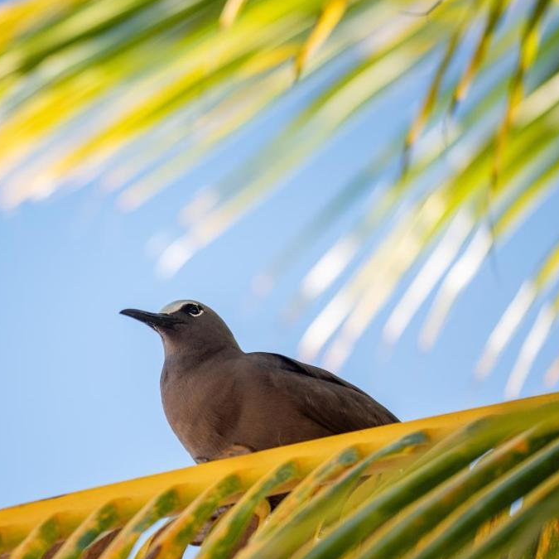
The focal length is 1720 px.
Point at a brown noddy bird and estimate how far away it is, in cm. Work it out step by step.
Pixel: (246, 391)
Edge pixels: (120, 312), (398, 420)
Span in the image = sqrt((398 - 120)^2 + (420 - 312)^2) = 298 px
Actual span: about 28.0 cm
Distance = focal length * actual span / span in the image = 1720 * 28.0 / 298 = 161.6 cm
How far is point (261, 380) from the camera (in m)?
1.606
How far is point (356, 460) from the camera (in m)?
0.951
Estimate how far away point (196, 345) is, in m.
1.739
